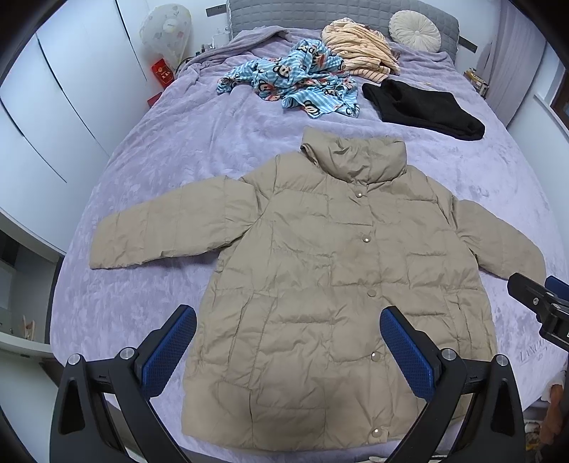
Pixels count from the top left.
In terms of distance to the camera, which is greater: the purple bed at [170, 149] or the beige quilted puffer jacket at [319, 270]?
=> The purple bed
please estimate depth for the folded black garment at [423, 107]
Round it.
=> 0.51 meters
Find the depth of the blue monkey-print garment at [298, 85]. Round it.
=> 0.57 meters
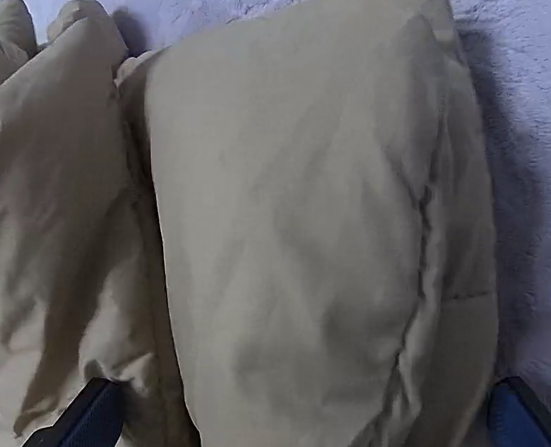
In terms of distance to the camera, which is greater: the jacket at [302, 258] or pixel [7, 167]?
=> Pixel [7, 167]
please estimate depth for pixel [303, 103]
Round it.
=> 0.09 meters
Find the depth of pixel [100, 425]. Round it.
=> 0.10 meters
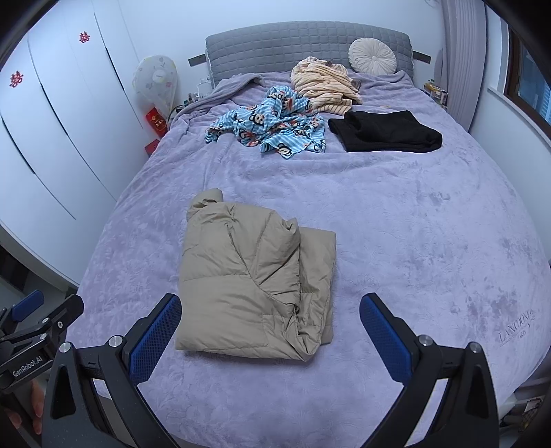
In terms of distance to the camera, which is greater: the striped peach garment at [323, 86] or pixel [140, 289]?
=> The striped peach garment at [323, 86]
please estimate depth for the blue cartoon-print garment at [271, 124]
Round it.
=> 0.67 meters
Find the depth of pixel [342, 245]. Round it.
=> 0.43 meters
